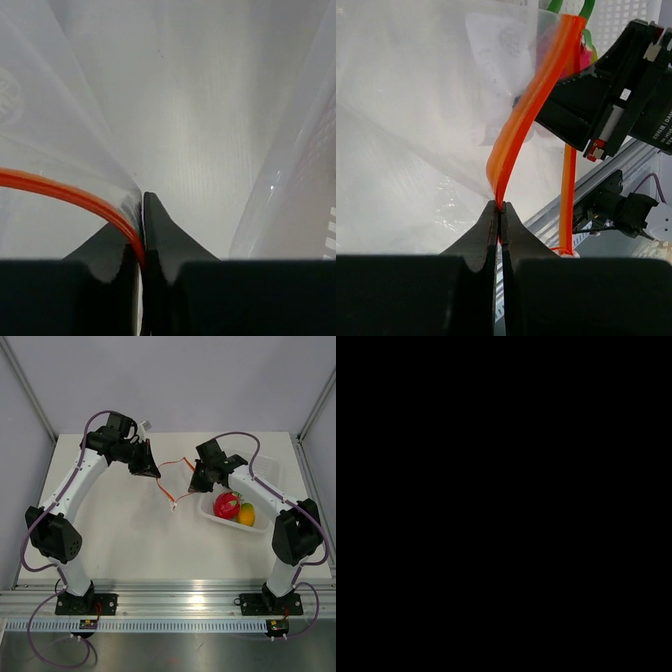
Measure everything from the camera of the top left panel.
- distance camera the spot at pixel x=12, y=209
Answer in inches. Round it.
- Estimated at 16 in.
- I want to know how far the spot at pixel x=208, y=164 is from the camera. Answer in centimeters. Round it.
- Its depth is about 28 cm.
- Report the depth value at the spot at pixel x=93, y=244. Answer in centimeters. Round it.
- Estimated at 9 cm.
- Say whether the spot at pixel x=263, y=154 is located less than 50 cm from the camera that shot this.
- Yep.
